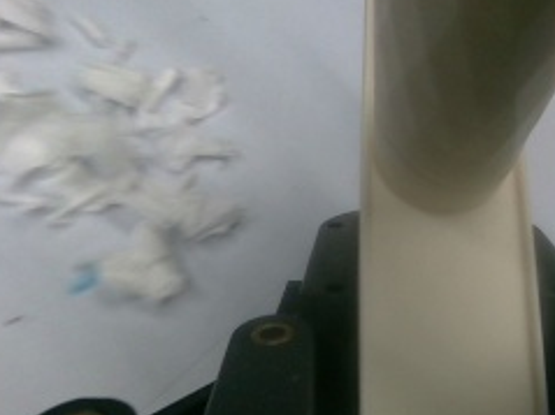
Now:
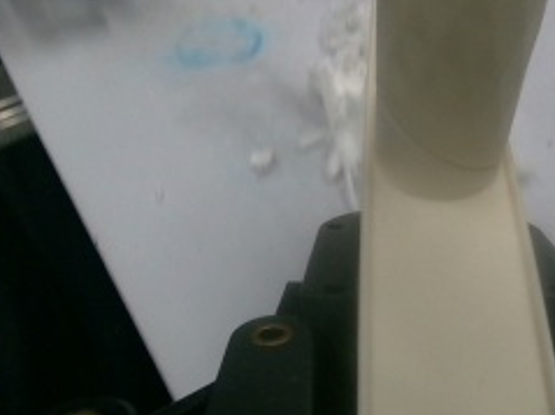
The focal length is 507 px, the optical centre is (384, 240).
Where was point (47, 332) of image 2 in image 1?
out of view
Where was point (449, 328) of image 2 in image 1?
moved
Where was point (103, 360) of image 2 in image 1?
out of view
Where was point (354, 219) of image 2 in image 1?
on the gripper
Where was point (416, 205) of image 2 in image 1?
moved
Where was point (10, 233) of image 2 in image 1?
out of view
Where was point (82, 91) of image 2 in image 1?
out of view
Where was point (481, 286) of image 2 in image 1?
moved
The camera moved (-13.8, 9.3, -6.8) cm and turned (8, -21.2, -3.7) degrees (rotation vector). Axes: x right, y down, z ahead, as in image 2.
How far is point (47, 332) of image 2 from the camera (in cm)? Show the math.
Match in image 1: out of view, so can't triangulate
Depth ≈ 25.6 cm
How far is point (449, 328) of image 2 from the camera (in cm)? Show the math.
Match in image 1: it moved, so can't triangulate
Depth ≈ 7.6 cm
